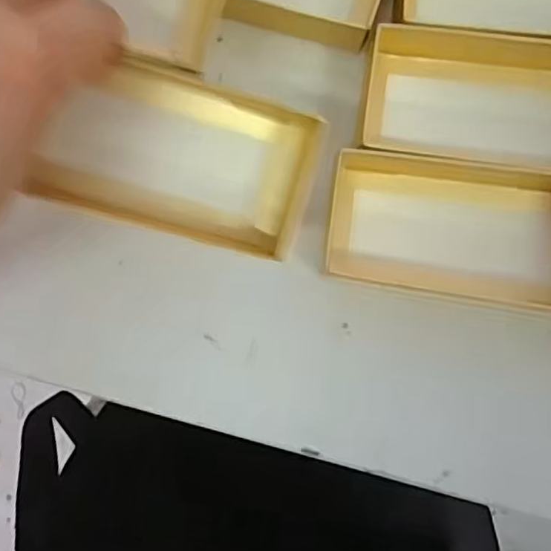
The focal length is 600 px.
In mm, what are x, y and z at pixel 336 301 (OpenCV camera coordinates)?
(27, 12, 288)

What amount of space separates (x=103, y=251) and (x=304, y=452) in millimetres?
135

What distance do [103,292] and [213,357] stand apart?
0.063m

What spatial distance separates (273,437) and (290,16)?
0.192 metres

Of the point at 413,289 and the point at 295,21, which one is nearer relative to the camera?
the point at 295,21

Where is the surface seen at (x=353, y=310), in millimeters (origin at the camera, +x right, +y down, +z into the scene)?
(35, 16, 288)

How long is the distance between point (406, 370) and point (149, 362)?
0.397 ft

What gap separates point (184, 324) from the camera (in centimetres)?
29.0

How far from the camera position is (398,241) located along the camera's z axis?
291mm

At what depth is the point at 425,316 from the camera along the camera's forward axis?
0.960ft

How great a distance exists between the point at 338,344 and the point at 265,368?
36mm

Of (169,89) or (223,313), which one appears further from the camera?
(223,313)

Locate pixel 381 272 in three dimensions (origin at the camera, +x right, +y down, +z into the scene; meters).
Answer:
(0.049, -0.002, 0.290)

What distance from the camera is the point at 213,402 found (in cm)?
28.6

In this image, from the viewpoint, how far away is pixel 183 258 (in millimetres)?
288

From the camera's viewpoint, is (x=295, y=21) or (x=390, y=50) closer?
(x=295, y=21)

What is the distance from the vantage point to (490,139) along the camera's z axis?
0.289 meters

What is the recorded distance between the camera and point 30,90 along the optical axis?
14.1 cm

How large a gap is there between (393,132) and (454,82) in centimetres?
3.8

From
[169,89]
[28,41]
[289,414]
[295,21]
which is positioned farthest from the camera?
[289,414]

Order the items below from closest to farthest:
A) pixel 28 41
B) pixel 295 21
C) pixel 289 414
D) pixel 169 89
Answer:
1. pixel 28 41
2. pixel 169 89
3. pixel 295 21
4. pixel 289 414

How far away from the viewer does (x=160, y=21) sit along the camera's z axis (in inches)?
8.65

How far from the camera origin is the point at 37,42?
13.8cm
